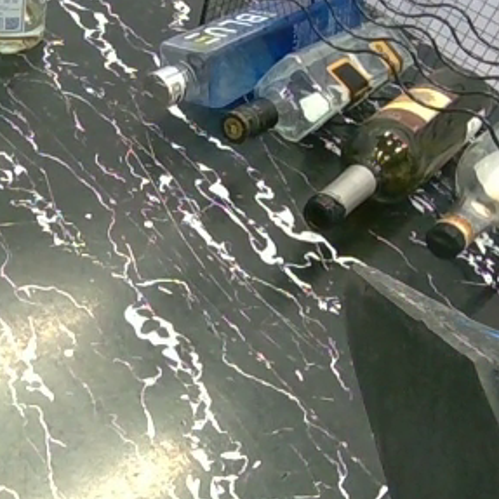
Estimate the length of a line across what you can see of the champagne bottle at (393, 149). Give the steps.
Actual size ≈ 7.2 cm
Edges: (368, 120), (423, 183)
Size in the image = √((423 − 368)² + (183 − 120)²) = 84 px
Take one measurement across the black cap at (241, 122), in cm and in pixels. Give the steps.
Actual size ≈ 5.0 cm
Edges: (222, 131), (275, 109)
Size in the image = √((275 − 222)² + (131 − 109)²) = 57 px
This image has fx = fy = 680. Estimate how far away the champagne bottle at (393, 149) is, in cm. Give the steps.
Depth = focal length × actual size ÷ size in the image = 680 × 7.2 ÷ 84 = 58.3 cm
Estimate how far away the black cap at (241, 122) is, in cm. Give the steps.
Depth = focal length × actual size ÷ size in the image = 680 × 5.0 ÷ 57 = 59.6 cm
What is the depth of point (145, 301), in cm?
50.3
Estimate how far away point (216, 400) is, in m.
0.458
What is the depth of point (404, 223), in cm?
61.6
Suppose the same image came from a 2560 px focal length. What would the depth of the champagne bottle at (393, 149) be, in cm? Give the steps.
Depth = focal length × actual size ÷ size in the image = 2560 × 7.2 ÷ 84 = 219.4 cm
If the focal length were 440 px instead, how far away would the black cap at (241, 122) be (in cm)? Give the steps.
Depth = focal length × actual size ÷ size in the image = 440 × 5.0 ÷ 57 = 38.6 cm
